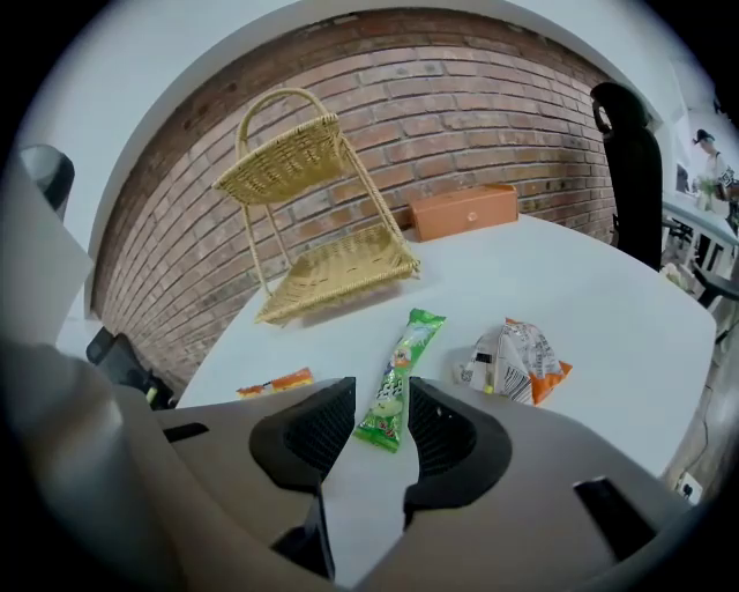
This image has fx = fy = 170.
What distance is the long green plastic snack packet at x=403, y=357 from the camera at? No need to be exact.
13 centimeters.
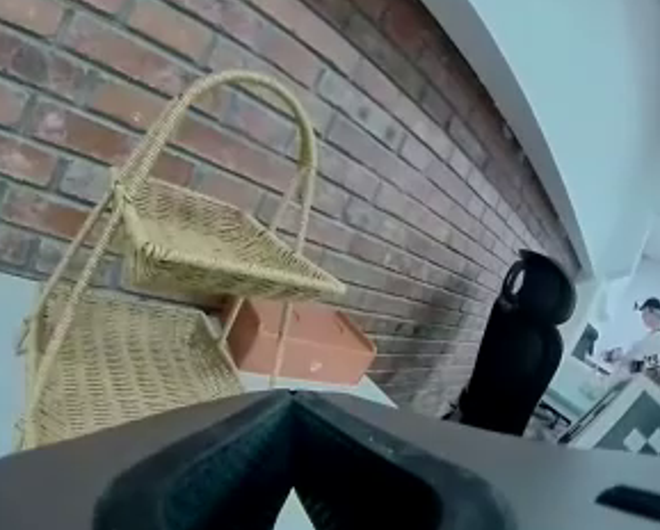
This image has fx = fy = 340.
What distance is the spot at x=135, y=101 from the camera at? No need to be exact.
37 centimeters.
